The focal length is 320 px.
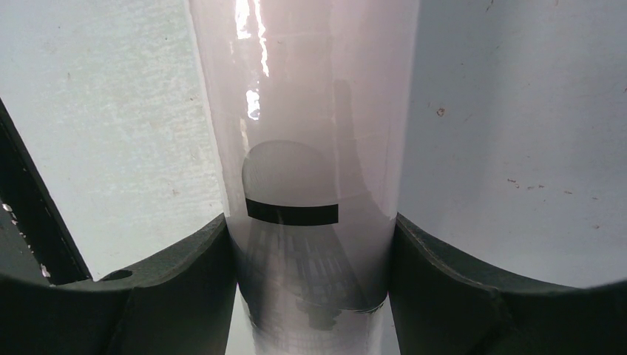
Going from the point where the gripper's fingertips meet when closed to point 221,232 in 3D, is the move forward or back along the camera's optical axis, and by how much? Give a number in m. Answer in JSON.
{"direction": "back", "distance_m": 0.040}

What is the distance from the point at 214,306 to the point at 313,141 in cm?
6.2

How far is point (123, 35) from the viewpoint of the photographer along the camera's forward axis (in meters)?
0.168

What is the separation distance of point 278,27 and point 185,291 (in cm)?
6.5

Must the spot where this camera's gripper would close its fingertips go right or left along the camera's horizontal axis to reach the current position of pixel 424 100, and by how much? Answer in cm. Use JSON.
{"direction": "right", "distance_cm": 5.7}

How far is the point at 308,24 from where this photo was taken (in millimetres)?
67

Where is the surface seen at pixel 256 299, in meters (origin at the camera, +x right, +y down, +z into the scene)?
(-0.021, 0.043, 0.111)

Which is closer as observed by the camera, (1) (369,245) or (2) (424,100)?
(1) (369,245)

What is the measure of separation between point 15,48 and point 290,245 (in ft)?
0.664

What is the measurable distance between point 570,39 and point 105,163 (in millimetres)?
261

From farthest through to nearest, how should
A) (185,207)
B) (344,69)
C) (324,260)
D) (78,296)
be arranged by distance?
(185,207) > (324,260) > (344,69) > (78,296)

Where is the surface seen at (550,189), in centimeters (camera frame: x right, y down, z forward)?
(12.9, 0.7, 17.4)

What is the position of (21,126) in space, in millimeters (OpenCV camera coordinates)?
(-180, -31, 193)

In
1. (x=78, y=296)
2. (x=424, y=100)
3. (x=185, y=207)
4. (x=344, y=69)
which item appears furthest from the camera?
(x=185, y=207)

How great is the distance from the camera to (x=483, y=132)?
0.167 meters

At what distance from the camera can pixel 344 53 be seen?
0.071m

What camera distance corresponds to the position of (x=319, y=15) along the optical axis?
66 millimetres

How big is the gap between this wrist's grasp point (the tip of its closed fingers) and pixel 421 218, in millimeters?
74

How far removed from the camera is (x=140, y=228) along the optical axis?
0.210 m

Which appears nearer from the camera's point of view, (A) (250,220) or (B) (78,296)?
(B) (78,296)

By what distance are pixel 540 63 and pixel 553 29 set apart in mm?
15

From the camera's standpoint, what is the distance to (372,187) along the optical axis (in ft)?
0.302

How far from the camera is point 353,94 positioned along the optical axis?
0.248 feet

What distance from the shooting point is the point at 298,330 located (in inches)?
4.34

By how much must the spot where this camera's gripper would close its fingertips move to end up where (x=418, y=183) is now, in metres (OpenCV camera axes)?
(0.059, -0.013, 0.031)

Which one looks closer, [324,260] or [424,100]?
[324,260]
